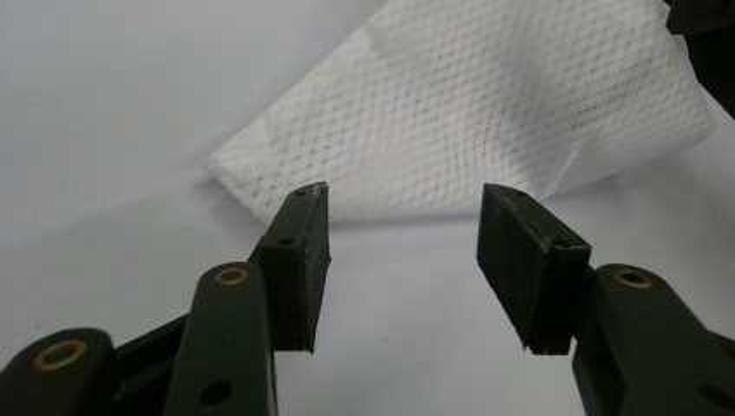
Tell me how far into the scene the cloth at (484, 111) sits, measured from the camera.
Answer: Estimated at 0.214 m.
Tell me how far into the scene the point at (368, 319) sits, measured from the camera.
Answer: Estimated at 0.157 m.
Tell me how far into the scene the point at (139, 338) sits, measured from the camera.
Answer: Estimated at 0.066 m.
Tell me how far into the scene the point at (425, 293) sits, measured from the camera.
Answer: Estimated at 0.173 m.
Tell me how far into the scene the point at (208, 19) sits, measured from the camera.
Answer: Estimated at 0.188 m.
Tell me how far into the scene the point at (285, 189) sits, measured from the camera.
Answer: Estimated at 0.162 m.
